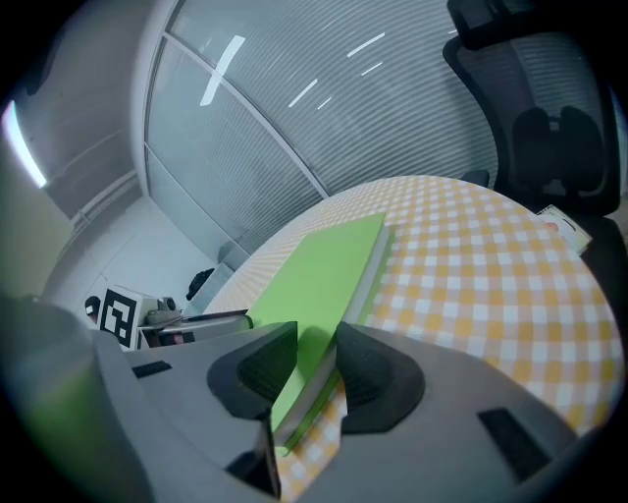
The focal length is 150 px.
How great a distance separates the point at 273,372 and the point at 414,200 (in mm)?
244

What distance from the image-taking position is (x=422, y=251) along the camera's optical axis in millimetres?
121

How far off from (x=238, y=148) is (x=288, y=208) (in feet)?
1.498

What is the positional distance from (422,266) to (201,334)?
0.219 m

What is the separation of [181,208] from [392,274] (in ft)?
6.868

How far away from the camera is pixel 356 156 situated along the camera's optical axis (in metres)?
0.563

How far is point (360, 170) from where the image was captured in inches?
23.56

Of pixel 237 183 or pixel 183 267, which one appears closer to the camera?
pixel 237 183

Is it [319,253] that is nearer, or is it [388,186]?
[319,253]

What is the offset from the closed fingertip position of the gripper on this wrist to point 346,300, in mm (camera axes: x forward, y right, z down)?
(8, 33, -13)

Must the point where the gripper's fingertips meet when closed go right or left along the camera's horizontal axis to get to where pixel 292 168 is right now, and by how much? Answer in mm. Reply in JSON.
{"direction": "left", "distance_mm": 101}

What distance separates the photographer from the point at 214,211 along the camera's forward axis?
45.87 inches

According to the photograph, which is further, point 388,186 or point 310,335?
point 388,186

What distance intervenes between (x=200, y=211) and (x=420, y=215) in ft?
5.555

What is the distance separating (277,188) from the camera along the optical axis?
804 mm

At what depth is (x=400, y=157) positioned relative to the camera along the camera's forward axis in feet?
1.633

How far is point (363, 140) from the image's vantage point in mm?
508

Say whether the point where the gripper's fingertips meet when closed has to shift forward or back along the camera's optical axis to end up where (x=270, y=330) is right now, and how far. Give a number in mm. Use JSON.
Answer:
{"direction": "back", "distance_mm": 18}

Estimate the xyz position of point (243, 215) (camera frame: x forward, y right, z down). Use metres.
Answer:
(1.070, -0.543, -0.268)

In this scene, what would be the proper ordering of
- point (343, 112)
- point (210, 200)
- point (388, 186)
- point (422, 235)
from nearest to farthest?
point (422, 235), point (388, 186), point (343, 112), point (210, 200)

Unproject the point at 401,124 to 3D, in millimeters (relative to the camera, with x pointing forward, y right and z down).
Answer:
(409, 326, -471)

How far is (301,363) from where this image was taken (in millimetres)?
98

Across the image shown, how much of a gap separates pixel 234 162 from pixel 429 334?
1060 mm

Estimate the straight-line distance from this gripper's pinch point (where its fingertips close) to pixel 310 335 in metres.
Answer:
0.016

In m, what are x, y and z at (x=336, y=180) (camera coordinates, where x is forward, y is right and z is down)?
(0.669, 0.103, -0.335)

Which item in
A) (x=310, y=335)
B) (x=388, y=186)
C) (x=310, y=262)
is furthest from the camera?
(x=388, y=186)

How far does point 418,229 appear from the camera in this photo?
0.142 metres
